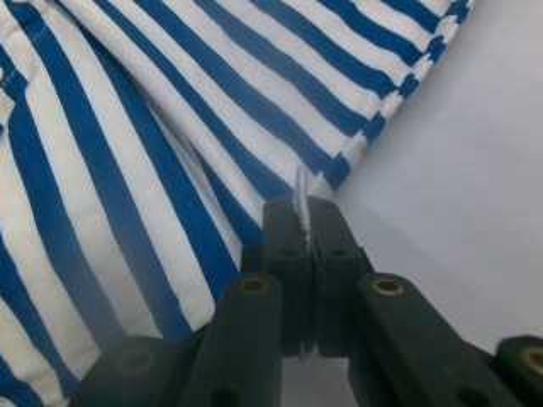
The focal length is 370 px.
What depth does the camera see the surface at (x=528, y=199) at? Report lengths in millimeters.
116 millimeters
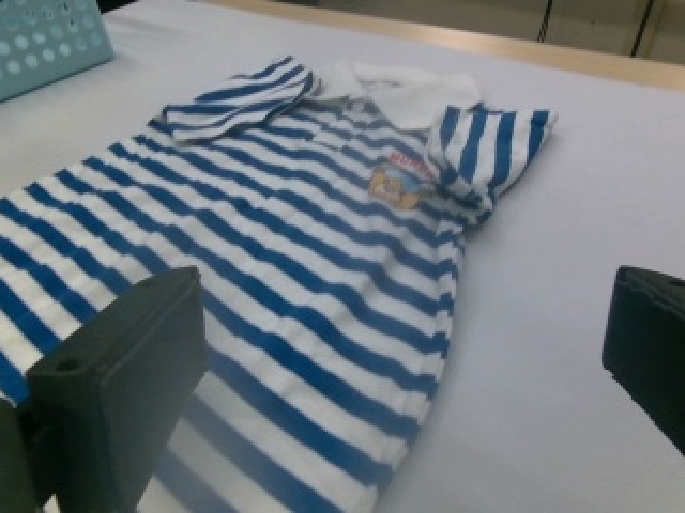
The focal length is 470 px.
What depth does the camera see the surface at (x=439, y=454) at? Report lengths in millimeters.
154 millimeters
